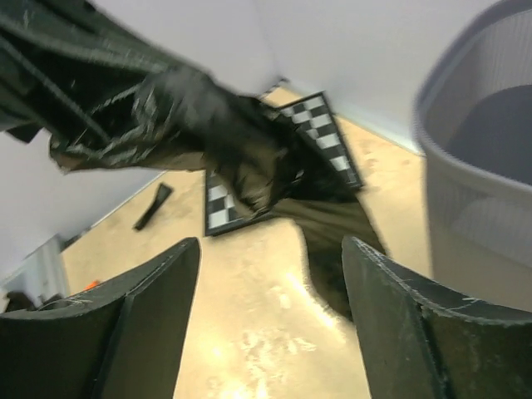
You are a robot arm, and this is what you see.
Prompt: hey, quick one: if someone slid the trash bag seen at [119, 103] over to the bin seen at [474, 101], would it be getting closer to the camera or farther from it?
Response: farther

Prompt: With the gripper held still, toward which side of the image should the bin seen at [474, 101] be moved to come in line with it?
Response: left

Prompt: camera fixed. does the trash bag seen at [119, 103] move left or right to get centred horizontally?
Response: right

